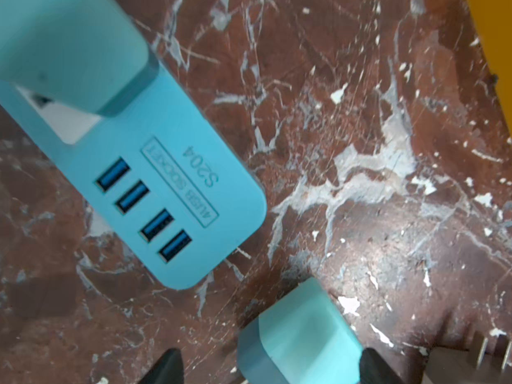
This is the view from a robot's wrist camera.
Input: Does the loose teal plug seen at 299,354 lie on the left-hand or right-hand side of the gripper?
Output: right
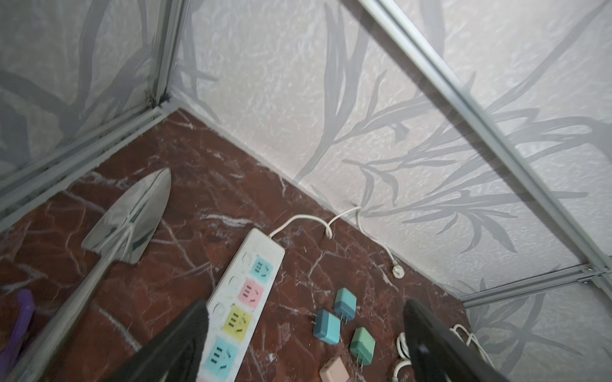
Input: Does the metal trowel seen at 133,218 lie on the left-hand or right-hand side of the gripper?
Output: left
